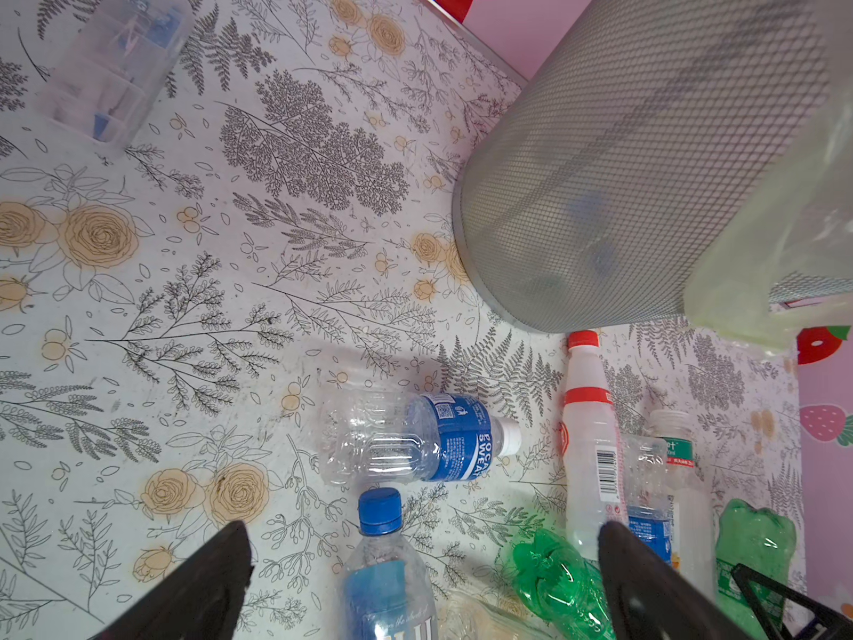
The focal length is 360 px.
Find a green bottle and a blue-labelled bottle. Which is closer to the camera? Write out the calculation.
Green bottle: at (756, 541), depth ≈ 39.0 cm
Blue-labelled bottle: at (383, 418), depth ≈ 29.7 cm
Depths: 29.7 < 39.0
Closer to the camera: blue-labelled bottle
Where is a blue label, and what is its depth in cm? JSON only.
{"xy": [465, 423], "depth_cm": 26.6}
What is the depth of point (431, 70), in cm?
37.6
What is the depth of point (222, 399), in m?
0.252
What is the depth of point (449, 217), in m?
0.360
